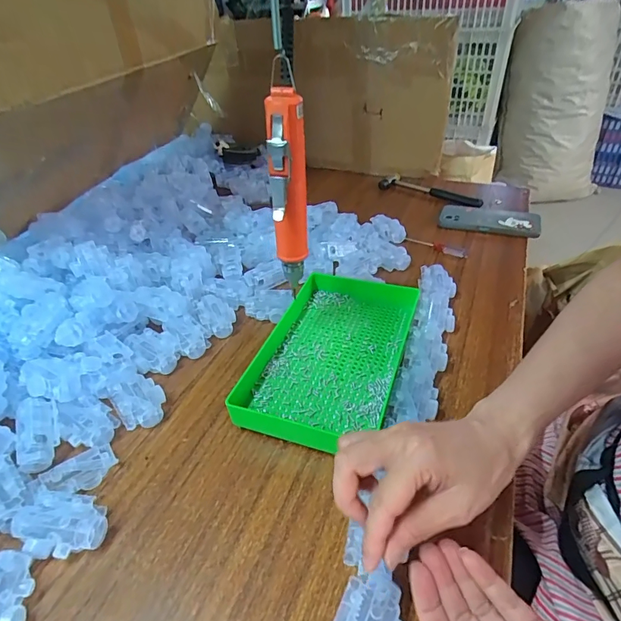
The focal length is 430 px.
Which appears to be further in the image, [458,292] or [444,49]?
[444,49]

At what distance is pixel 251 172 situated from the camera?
91.0 centimetres

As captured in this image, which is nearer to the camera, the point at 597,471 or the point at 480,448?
the point at 480,448

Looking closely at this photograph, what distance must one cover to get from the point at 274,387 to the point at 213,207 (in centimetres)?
44.1

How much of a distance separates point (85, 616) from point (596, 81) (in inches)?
101.66

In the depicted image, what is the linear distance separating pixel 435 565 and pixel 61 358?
1.310ft

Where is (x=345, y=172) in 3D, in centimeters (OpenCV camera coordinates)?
(8.0, -31.1, 95.7)

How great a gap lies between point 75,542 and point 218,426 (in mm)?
146

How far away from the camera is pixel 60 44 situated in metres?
0.49

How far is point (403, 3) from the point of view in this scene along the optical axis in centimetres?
235.4

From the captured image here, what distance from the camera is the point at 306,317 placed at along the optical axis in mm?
537

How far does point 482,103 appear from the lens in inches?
86.02

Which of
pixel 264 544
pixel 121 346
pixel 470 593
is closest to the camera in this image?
pixel 470 593

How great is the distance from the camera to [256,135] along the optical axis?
1.02 m

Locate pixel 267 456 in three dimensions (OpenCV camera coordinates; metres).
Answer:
(-0.040, 0.136, 0.395)

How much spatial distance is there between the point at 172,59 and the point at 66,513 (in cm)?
65.0

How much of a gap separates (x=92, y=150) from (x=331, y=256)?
0.43m

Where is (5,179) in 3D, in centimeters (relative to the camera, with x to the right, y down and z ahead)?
(-34.2, -14.6, 47.7)

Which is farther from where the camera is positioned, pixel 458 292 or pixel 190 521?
pixel 458 292

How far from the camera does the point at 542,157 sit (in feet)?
7.08

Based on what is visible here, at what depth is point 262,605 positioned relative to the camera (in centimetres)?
30.2

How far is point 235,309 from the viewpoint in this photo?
0.57m

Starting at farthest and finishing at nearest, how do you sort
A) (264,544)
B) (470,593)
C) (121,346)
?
1. (121,346)
2. (264,544)
3. (470,593)
